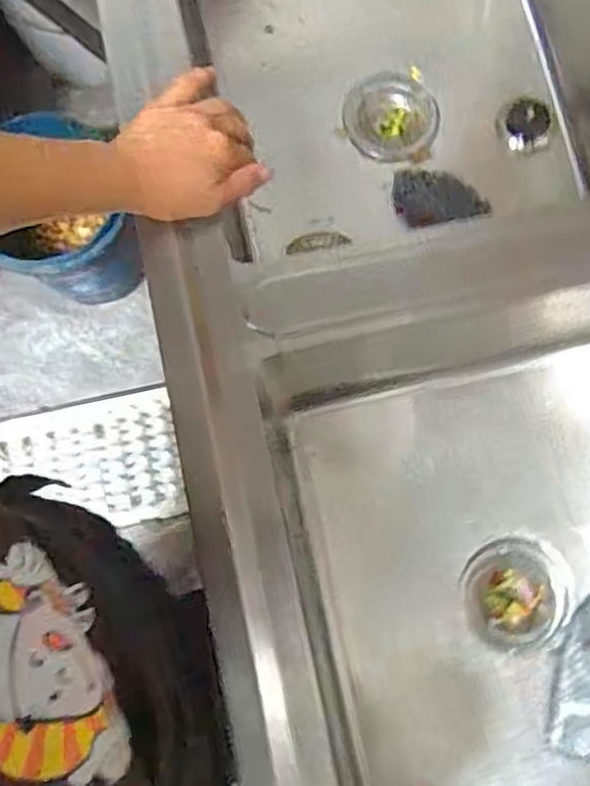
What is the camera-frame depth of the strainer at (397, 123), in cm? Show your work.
Opposite edges: (341, 118), (441, 118)
Actual size across the view ~ 11.9 cm
Apparent size = 441 - 341 = 100 px
Focal length ~ 680 px
Depth = focal length * actual size / apparent size = 680 * 11.9 / 100 = 80.9 cm
